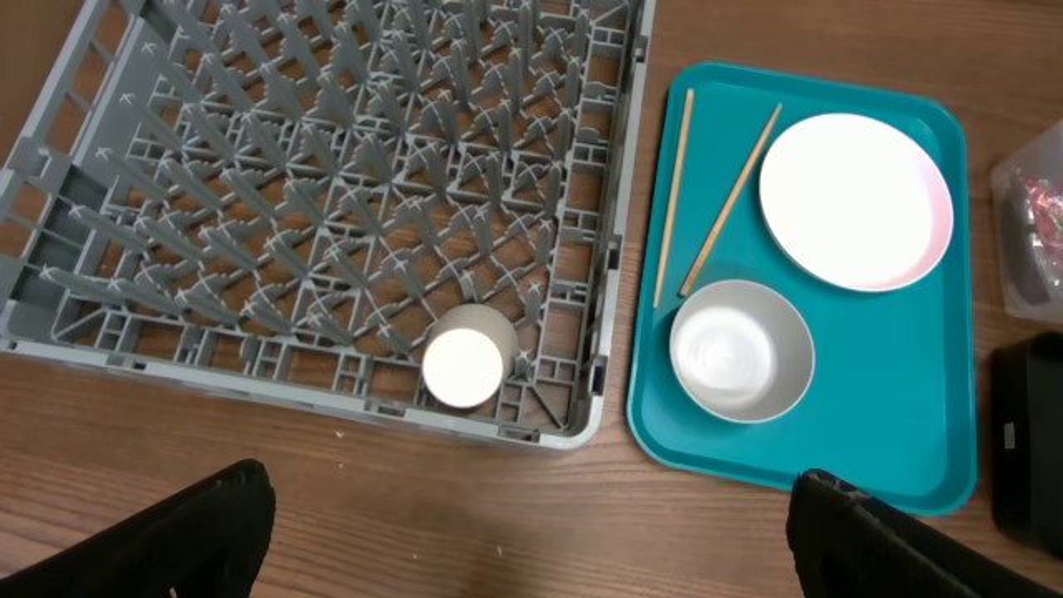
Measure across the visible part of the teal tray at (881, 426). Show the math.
Real size ~ 30.3 cm
Endpoints: (645, 265), (971, 309)
Apparent size = sqrt((971 - 645)**2 + (309 - 265)**2) = 329 px
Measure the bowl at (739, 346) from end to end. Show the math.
Real size ~ 11.6 cm
Endpoints: (671, 352), (814, 352)
Apparent size = 814 - 671 = 143 px
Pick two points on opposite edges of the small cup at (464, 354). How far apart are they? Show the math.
Real size ~ 5.9 cm
Endpoints: (429, 343), (510, 370)
Apparent size = sqrt((510 - 429)**2 + (370 - 343)**2) = 85 px
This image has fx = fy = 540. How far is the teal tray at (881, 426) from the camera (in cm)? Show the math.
Depth = focal length * real size / apparent size = 540 * 30.3 / 329 = 49.7 cm
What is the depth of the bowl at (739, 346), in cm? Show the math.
Depth = focal length * real size / apparent size = 540 * 11.6 / 143 = 43.8 cm
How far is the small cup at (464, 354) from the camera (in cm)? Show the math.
Depth = focal length * real size / apparent size = 540 * 5.9 / 85 = 37.5 cm
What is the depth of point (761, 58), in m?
0.58
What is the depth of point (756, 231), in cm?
52.3
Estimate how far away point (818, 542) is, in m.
0.09
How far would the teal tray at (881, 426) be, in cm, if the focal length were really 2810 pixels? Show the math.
Depth = focal length * real size / apparent size = 2810 * 30.3 / 329 = 258.8 cm
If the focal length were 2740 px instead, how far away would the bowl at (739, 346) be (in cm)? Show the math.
Depth = focal length * real size / apparent size = 2740 * 11.6 / 143 = 222.3 cm
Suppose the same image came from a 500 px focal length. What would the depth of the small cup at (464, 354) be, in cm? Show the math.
Depth = focal length * real size / apparent size = 500 * 5.9 / 85 = 34.7 cm
